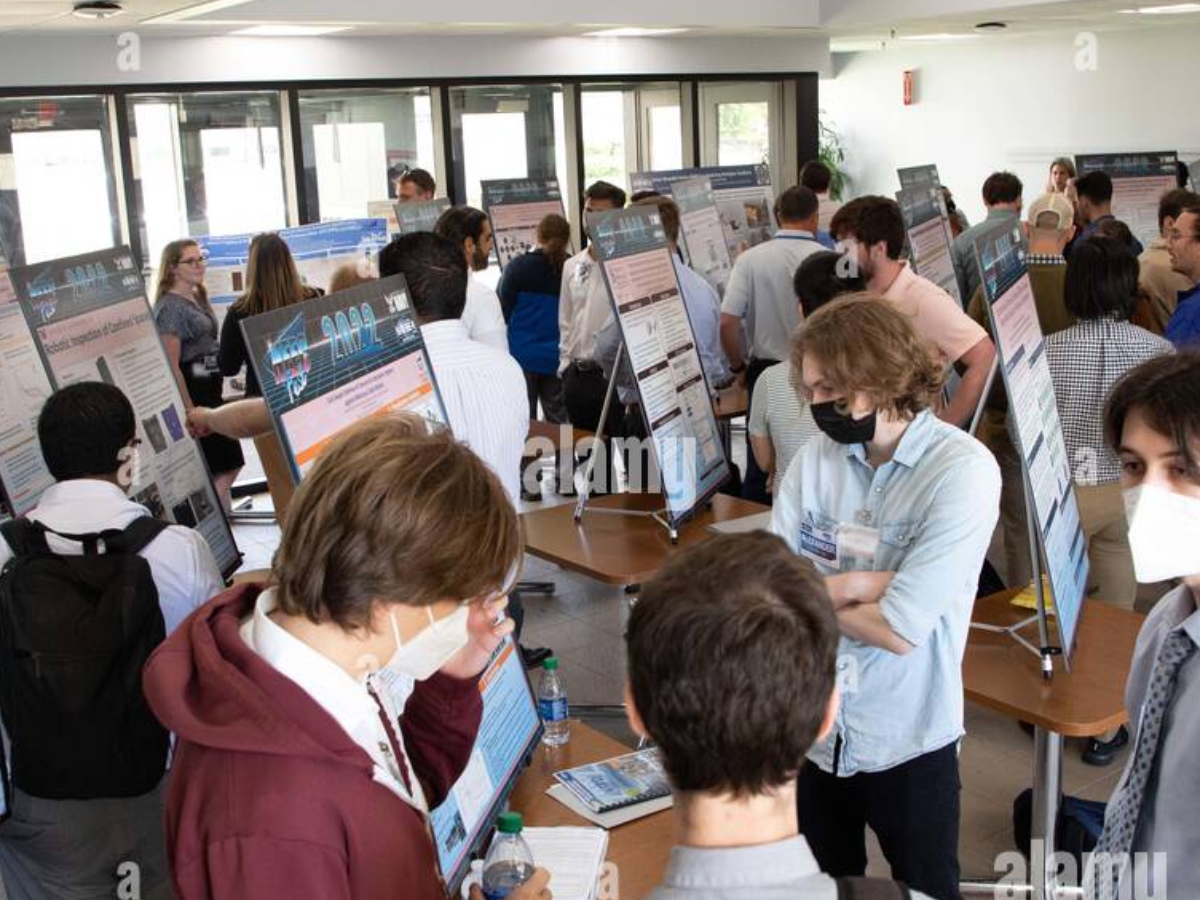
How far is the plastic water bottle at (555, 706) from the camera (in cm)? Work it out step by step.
Endpoints: (548, 653), (557, 748)
Real size ≈ 20.8 cm
Size in pixels = √((557 - 548)² + (748 - 653)²) = 95 px
Focal length ≈ 1370 px
Distance = focal length · real size / size in pixels = 1370 · 20.8 / 95 = 300.0 cm
